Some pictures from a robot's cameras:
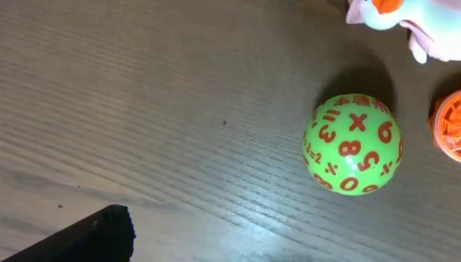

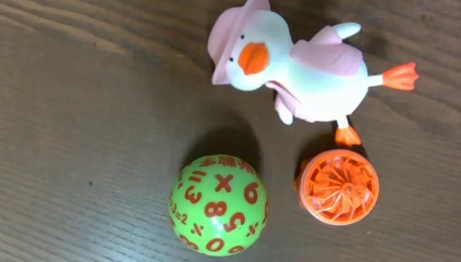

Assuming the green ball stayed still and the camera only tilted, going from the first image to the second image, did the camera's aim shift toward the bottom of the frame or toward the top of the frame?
toward the top of the frame
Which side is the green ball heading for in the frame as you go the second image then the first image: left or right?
right
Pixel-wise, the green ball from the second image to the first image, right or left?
right
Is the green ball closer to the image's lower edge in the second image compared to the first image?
yes
